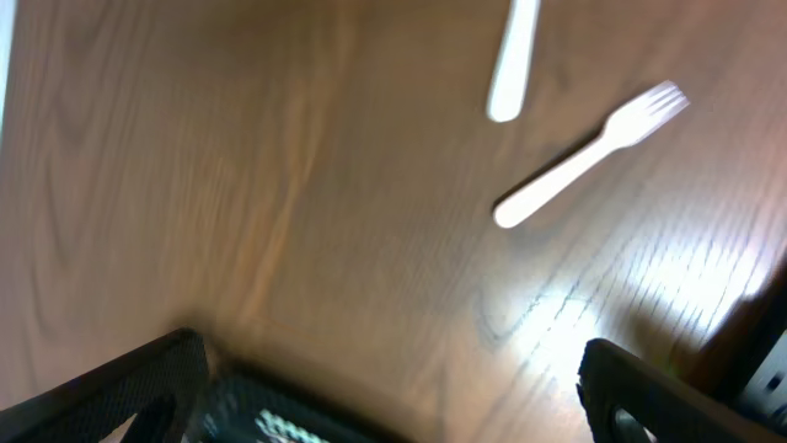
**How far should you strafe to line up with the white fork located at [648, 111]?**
right 19.5 cm

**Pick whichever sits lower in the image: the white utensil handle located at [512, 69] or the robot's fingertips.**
the robot's fingertips

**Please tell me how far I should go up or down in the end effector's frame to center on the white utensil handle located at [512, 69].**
up 4.9 cm

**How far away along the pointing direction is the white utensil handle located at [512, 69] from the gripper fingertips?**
approximately 26.4 cm

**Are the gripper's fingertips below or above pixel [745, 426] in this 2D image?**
above

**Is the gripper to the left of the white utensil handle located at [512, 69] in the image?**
yes

